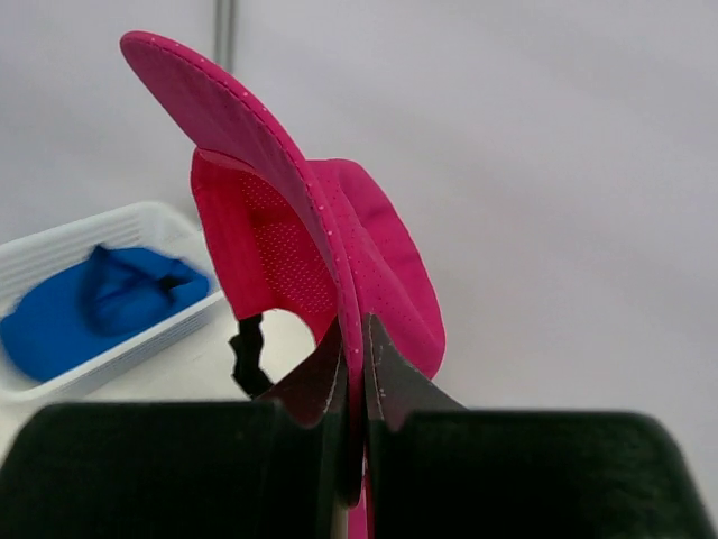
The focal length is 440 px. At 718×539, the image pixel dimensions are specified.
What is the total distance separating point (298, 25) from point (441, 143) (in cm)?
29.1

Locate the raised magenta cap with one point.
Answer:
(282, 236)

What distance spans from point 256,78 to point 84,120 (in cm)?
27.6

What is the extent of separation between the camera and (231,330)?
74.5 centimetres

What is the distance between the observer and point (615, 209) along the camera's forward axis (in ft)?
1.484

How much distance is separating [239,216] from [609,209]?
0.402m

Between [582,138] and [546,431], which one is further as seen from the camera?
[582,138]

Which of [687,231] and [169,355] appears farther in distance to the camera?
[169,355]

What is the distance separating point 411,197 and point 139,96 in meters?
0.477

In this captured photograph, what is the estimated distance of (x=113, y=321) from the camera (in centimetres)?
64.1

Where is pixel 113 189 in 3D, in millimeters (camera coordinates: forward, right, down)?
(773, -439, -153)

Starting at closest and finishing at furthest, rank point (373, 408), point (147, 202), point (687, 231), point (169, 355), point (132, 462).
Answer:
1. point (132, 462)
2. point (373, 408)
3. point (687, 231)
4. point (169, 355)
5. point (147, 202)

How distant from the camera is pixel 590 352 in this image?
52.3 cm

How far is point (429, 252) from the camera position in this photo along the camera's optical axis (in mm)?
629

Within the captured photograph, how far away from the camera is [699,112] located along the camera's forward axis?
38.4cm

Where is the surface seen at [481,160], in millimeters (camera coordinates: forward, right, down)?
(529, 147, -139)

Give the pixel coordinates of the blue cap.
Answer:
[102, 309]

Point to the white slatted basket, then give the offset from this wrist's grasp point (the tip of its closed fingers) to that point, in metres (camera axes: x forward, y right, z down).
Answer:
(158, 338), offset (0.476, -0.288, 0.073)

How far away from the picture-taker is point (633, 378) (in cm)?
50.0

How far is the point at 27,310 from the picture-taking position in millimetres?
617
